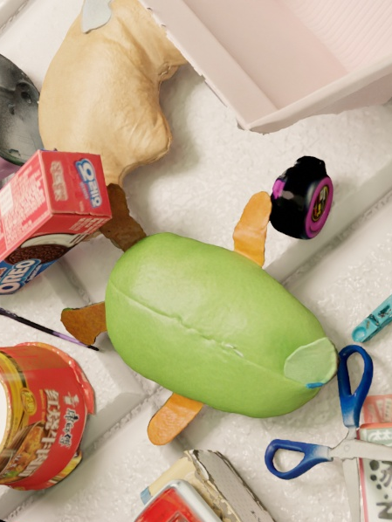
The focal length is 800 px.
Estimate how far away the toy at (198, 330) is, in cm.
64.2
